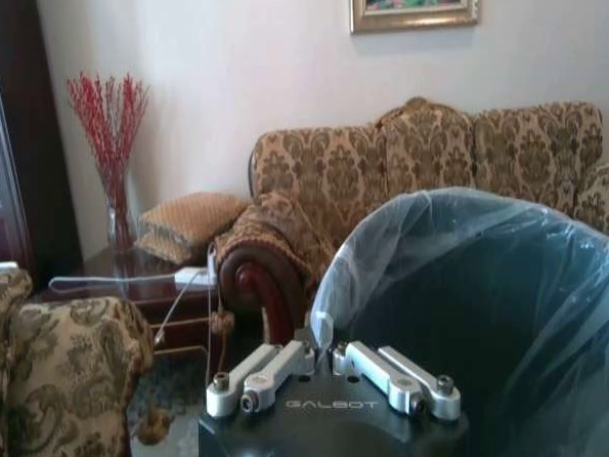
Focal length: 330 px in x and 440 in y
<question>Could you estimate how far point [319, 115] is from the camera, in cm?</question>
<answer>214.0 cm.</answer>
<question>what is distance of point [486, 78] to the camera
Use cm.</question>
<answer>218.8 cm.</answer>
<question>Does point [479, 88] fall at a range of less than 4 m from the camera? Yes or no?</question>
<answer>Yes.</answer>
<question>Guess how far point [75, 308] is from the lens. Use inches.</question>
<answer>32.4 in.</answer>
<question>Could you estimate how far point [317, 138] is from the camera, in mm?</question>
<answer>1879 mm.</answer>
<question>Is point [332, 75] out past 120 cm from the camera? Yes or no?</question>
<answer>Yes.</answer>
